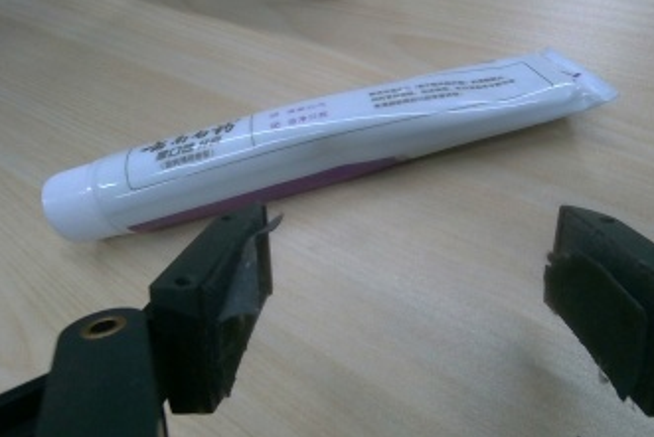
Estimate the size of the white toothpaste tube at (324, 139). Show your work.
Real size ≈ 19.8 cm
Edge pixels: (46, 217), (581, 68)
Size in the image = √((581 - 46)² + (217 - 68)²) = 555 px
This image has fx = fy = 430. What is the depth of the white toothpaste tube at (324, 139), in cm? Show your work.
Depth = focal length · real size / size in the image = 430 · 19.8 / 555 = 15.3 cm
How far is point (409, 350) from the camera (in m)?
0.129
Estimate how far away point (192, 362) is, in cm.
6.8
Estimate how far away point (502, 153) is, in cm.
16.2
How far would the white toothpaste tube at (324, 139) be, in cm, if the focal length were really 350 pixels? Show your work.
Depth = focal length · real size / size in the image = 350 · 19.8 / 555 = 12.5 cm
